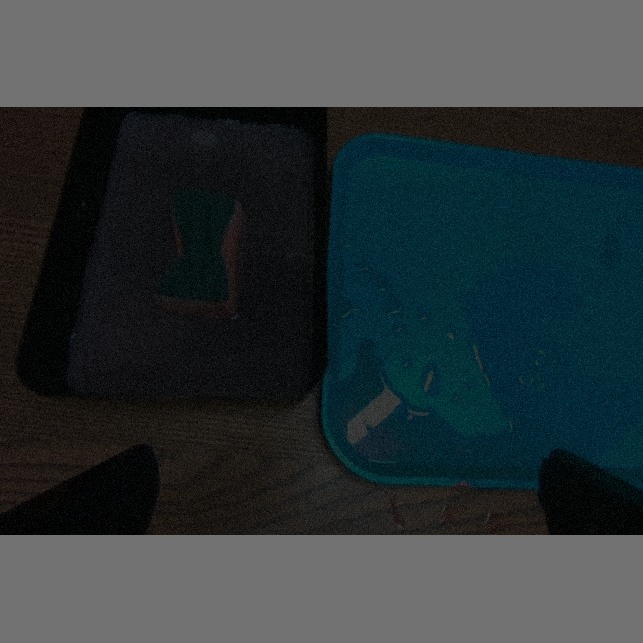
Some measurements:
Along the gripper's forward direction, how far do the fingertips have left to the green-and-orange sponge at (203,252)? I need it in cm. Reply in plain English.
Approximately 20.5 centimetres.
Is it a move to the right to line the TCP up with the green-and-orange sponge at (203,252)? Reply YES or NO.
NO
